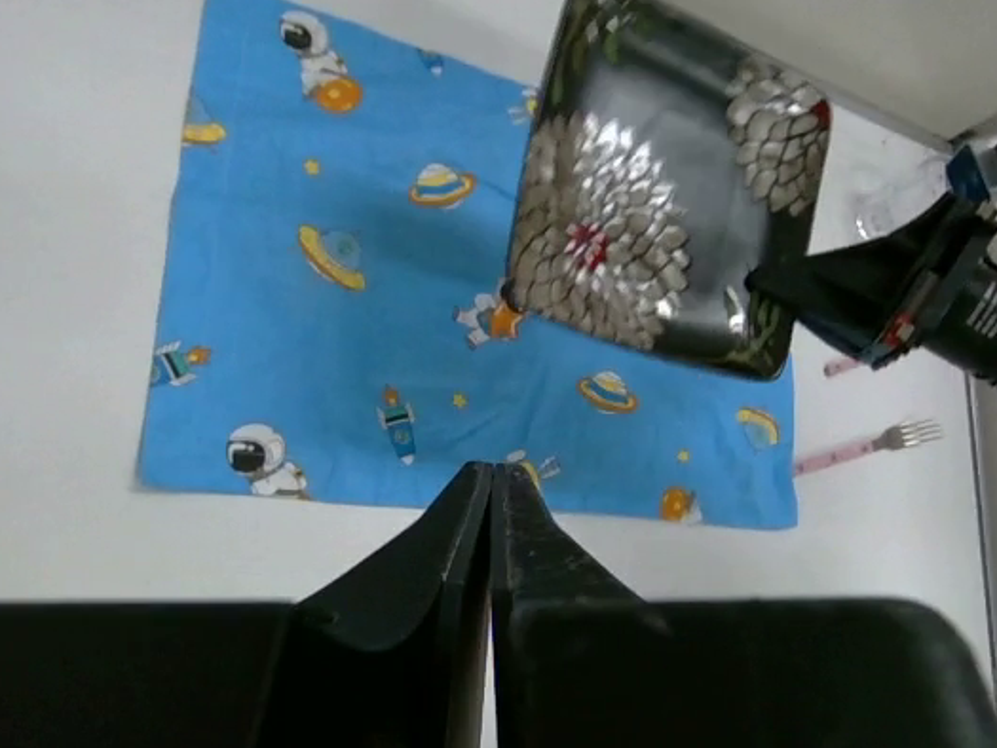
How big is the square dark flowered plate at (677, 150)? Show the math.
Real span ≈ 18.6 cm
Edges: (634, 346), (712, 31)
Apparent span = √((712 − 634)² + (346 − 31)²) = 325 px
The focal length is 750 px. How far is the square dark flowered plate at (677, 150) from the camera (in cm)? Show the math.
Distance = focal length × real span ÷ apparent span = 750 × 18.6 ÷ 325 = 42.9 cm
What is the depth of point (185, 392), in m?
0.46
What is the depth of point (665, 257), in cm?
42.2
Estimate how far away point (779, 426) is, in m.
0.69
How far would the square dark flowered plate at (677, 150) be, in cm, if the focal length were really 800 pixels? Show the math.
Distance = focal length × real span ÷ apparent span = 800 × 18.6 ÷ 325 = 45.8 cm
